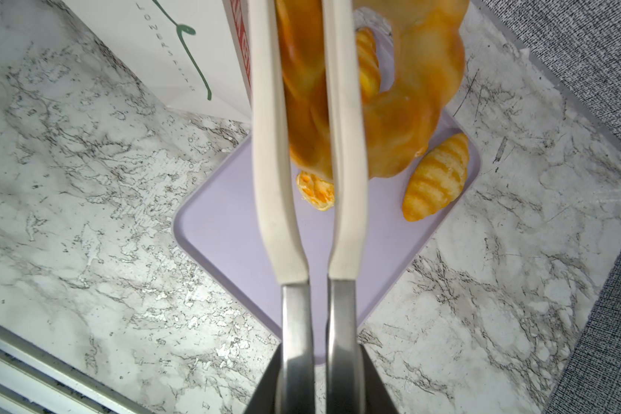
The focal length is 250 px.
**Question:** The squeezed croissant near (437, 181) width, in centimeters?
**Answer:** 6.6 centimeters.

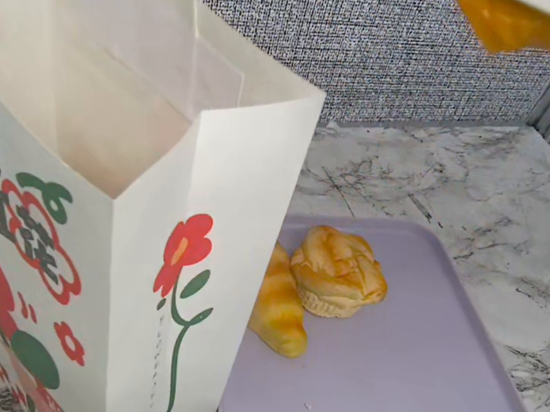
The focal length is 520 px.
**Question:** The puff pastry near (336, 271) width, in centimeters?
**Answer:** 7.7 centimeters.

